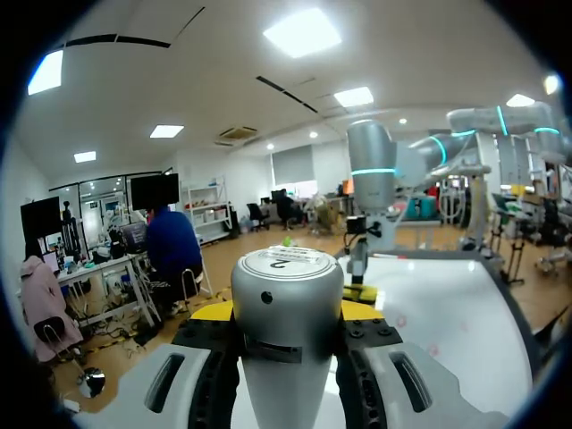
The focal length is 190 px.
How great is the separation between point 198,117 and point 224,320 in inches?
141.49

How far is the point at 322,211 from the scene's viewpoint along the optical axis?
3.892m

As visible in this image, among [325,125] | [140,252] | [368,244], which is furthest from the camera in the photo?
[325,125]

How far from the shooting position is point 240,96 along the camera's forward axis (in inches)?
91.83

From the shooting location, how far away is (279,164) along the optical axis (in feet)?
19.132

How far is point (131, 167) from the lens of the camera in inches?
153.40

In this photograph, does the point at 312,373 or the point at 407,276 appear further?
the point at 407,276

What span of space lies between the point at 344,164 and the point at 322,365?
5464 mm

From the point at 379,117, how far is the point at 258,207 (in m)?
4.047

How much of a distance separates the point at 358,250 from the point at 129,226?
78.72 inches

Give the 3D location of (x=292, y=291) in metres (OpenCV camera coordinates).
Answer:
(0.001, 0.025, 0.065)

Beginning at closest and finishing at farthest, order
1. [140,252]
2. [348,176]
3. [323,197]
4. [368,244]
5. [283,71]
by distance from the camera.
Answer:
[368,244], [140,252], [283,71], [323,197], [348,176]

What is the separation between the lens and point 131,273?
1182mm

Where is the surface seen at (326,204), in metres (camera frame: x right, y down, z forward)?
(0.759, -0.364, 3.953)

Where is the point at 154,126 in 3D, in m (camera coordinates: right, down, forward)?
(-2.450, -1.706, 2.421)

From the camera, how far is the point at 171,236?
1226mm

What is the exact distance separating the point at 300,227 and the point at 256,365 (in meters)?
5.313

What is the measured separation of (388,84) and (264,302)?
334.7 centimetres

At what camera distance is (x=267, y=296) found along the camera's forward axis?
67 mm

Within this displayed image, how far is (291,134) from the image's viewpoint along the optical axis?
4.390m

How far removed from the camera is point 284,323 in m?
0.065

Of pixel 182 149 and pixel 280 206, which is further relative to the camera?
pixel 280 206

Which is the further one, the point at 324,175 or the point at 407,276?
the point at 324,175
